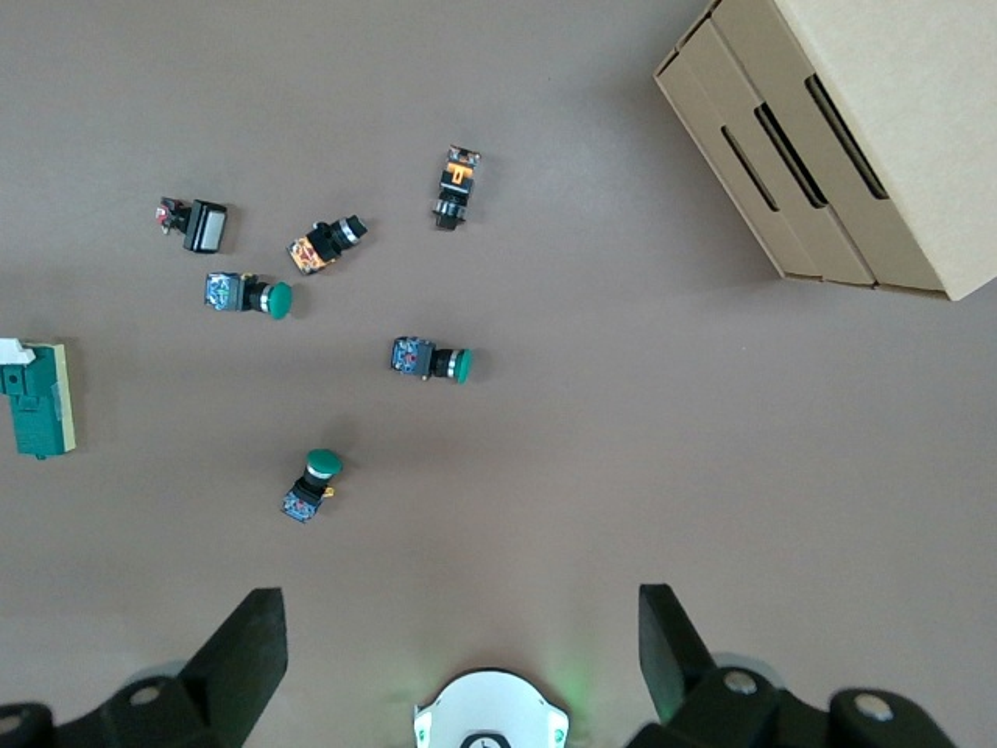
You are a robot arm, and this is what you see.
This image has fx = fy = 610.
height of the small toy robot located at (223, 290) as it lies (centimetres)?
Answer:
3.1
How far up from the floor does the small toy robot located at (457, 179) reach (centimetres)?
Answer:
3.4
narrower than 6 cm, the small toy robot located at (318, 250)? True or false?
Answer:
True
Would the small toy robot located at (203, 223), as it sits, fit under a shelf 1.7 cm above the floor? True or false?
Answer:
False
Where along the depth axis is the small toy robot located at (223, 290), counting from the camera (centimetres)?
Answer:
60.5
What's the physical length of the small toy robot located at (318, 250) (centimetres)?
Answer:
7.7
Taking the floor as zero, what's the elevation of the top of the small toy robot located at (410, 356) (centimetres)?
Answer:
3.0
